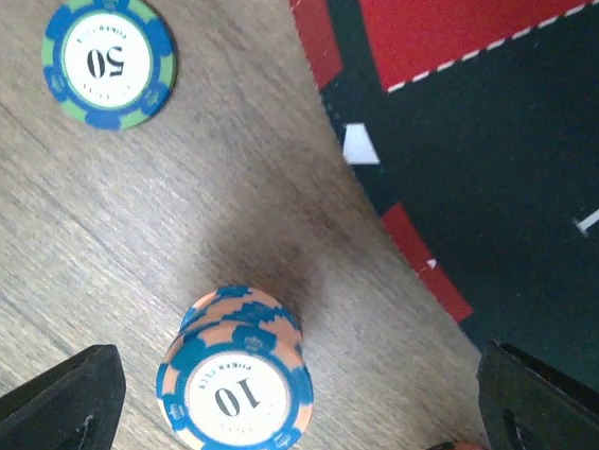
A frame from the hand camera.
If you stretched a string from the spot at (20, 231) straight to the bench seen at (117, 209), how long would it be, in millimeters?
roughly 35 mm
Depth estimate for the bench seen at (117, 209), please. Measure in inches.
That's 5.2 in.
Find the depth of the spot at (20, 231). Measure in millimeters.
That's 136 mm.
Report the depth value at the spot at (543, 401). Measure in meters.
That's 0.071 m.
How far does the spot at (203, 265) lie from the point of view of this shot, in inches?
Looks like 5.4 in.
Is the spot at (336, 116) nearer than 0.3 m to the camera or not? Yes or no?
Yes.
